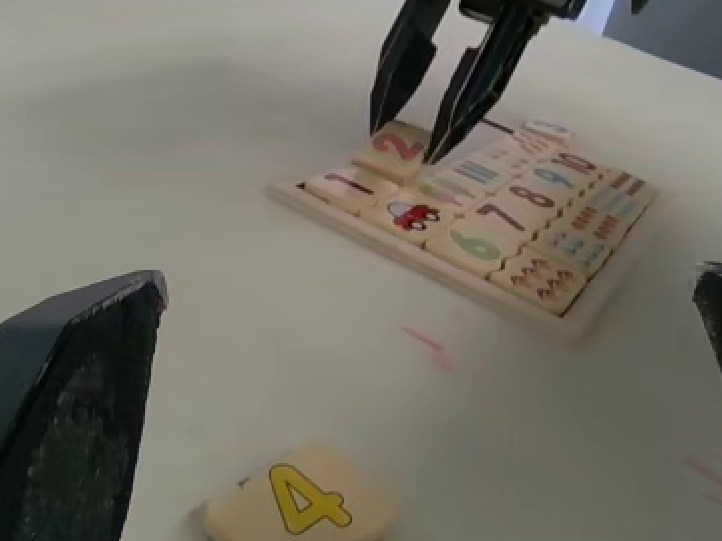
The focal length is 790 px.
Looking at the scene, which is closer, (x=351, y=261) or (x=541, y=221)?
(x=351, y=261)

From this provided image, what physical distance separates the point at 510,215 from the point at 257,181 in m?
0.10

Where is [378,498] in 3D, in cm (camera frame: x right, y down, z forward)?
(0.4, 4.9, 17.4)

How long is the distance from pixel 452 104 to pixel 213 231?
0.12 meters

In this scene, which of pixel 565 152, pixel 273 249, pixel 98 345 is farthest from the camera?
pixel 565 152

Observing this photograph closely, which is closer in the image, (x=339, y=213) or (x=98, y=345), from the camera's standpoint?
(x=98, y=345)

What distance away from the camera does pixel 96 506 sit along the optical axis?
3.12 inches

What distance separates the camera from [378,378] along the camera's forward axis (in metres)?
0.21

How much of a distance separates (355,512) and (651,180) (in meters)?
0.33

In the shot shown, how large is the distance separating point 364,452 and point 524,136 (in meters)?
0.29

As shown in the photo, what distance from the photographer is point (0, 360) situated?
0.228ft

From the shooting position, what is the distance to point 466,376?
0.23 m

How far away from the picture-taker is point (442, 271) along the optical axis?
273 millimetres

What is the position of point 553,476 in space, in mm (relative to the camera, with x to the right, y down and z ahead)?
(47, 50, 196)

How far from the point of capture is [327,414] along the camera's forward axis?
0.639ft

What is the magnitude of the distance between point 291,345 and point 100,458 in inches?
5.37

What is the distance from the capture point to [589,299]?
282 millimetres

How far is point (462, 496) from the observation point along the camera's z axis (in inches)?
7.17

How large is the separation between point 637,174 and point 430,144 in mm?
156

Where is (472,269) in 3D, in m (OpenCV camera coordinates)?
(0.040, 0.000, 0.278)

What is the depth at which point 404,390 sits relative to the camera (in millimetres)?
212

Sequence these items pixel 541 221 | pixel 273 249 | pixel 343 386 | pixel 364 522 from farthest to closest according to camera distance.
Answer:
1. pixel 541 221
2. pixel 273 249
3. pixel 343 386
4. pixel 364 522

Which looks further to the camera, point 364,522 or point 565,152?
point 565,152
